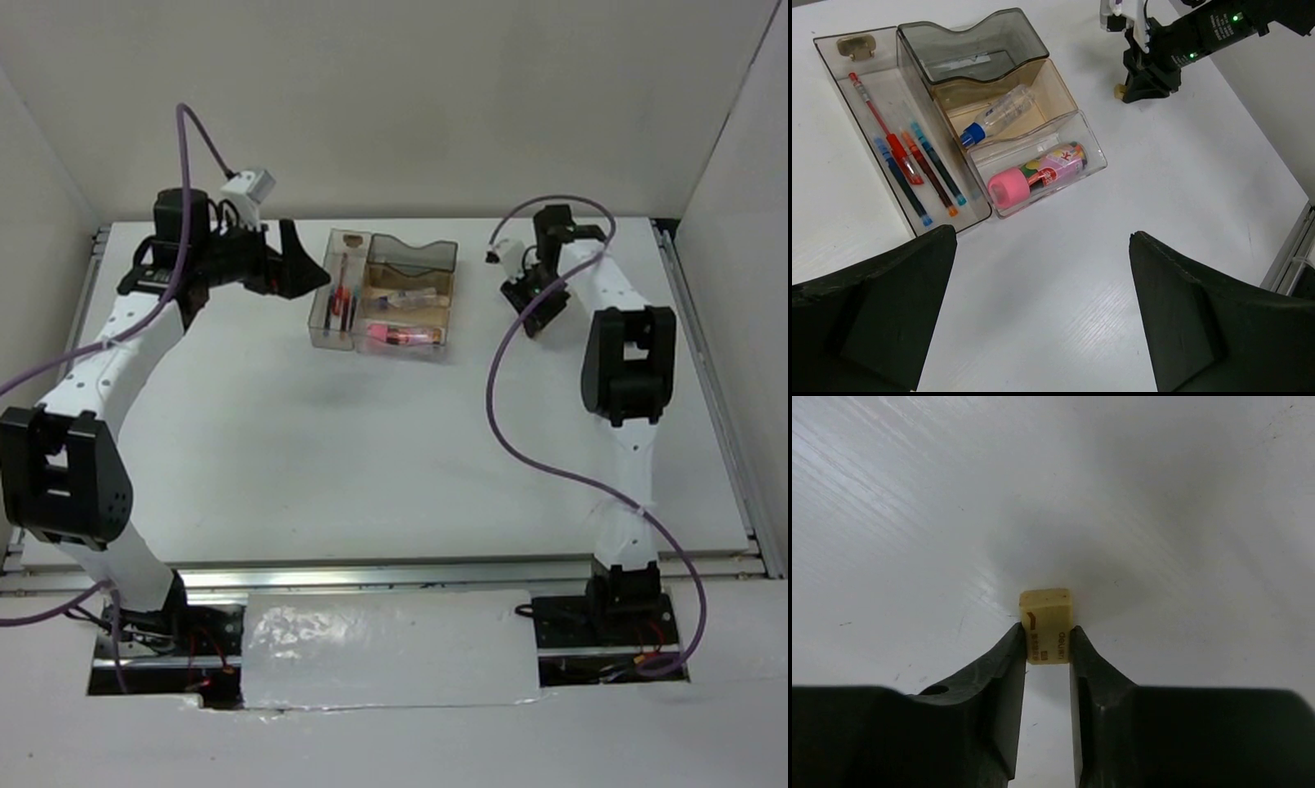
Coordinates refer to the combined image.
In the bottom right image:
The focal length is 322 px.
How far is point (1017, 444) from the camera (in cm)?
10.9
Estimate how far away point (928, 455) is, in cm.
11.0
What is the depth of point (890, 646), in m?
0.157
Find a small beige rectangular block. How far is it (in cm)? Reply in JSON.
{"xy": [1047, 616], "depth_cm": 13.7}
